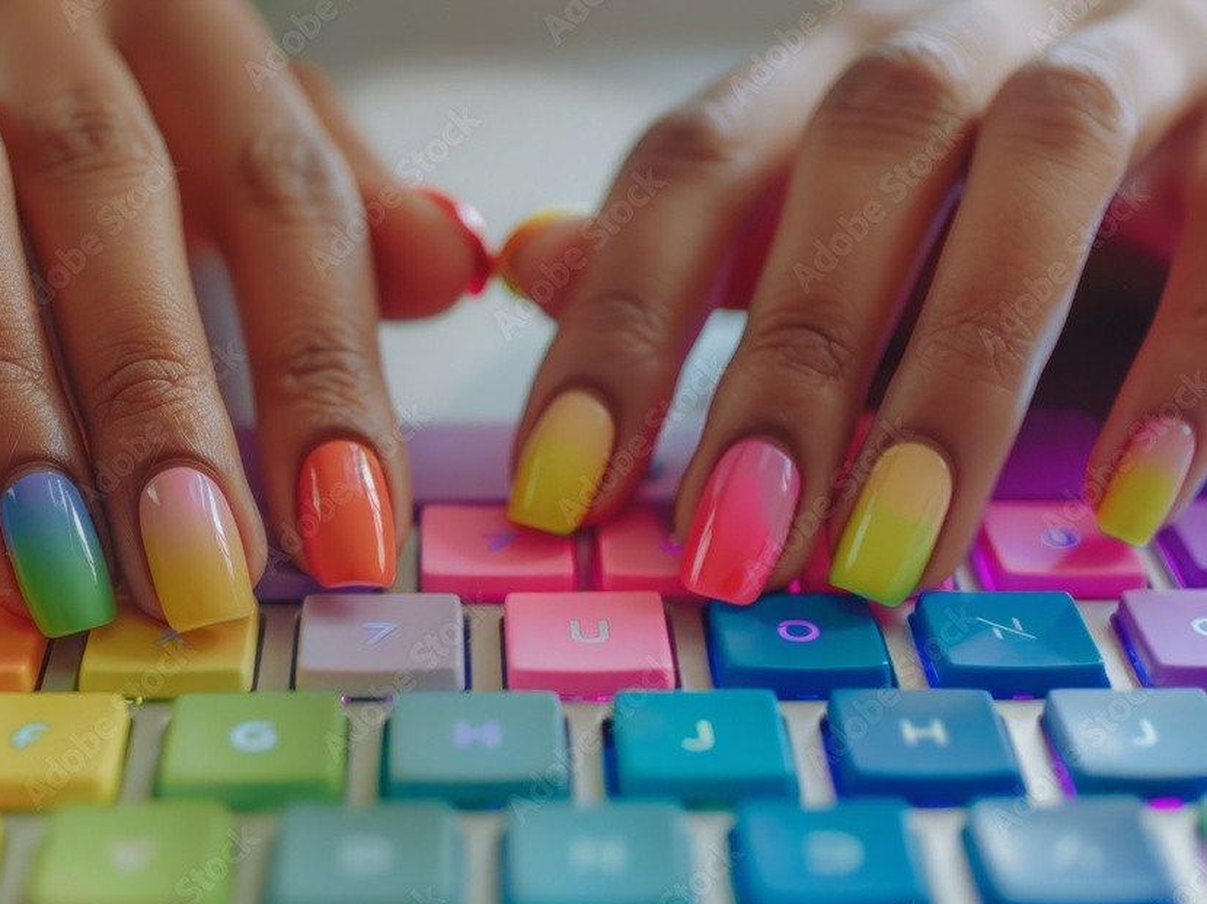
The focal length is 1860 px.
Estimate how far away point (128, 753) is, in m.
0.161
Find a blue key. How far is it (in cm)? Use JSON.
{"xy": [829, 865], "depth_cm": 14.7}
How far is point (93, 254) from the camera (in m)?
0.208
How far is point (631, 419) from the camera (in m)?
0.205
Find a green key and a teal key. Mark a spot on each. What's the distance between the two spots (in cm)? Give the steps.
Green key: at (136, 863), depth ≈ 14.6 cm
Teal key: at (366, 866), depth ≈ 14.6 cm
Offset across the image ≈ 1.8 cm
Depth offset = 14.6 − 14.6 = 0.0 cm
Straight-line distance = √(offset across the image² + depth offset²) = √(1.8² + 0.0²) = 1.8 cm
